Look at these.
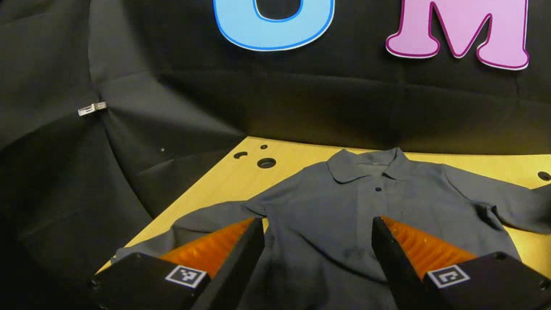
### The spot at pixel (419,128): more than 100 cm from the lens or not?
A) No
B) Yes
A

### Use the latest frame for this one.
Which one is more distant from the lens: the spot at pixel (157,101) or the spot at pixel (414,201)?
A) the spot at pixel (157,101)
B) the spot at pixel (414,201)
A

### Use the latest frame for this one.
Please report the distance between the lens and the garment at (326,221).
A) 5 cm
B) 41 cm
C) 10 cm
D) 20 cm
B

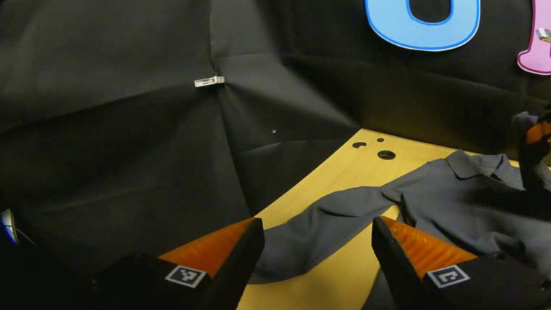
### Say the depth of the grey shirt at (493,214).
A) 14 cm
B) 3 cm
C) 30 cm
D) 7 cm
C

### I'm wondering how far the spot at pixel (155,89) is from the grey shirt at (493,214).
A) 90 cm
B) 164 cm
A

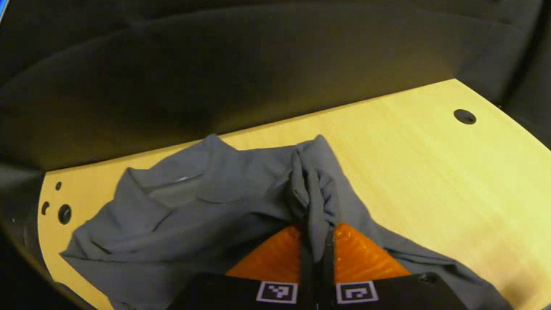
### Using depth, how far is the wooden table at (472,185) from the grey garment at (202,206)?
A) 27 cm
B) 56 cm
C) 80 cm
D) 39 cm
D

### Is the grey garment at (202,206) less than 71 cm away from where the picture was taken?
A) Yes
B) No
A

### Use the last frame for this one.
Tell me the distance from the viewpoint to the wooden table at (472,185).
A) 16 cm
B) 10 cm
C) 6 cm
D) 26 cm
D

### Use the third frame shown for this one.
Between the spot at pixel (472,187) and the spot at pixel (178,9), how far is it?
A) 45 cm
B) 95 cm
A

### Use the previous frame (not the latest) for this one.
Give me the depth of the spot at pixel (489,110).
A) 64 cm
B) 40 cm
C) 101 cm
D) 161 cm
B

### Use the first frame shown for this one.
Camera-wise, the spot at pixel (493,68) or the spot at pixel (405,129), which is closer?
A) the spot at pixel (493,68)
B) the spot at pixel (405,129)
A

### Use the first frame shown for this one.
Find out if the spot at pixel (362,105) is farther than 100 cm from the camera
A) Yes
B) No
B

